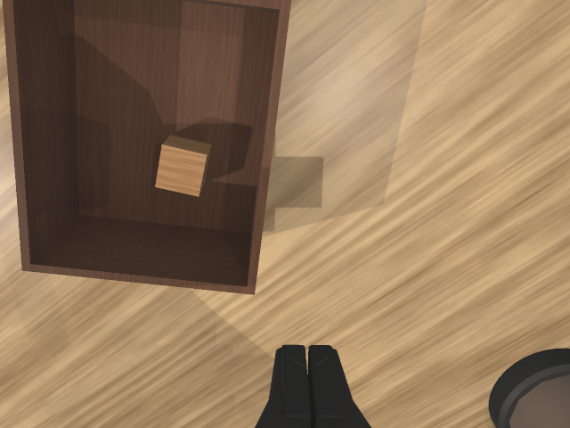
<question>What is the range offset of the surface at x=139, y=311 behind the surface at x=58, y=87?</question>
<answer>By about 8.4cm.</answer>
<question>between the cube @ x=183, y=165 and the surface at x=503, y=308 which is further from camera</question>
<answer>the surface at x=503, y=308</answer>
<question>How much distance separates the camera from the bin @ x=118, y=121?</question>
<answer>28.6cm, roughly.</answer>
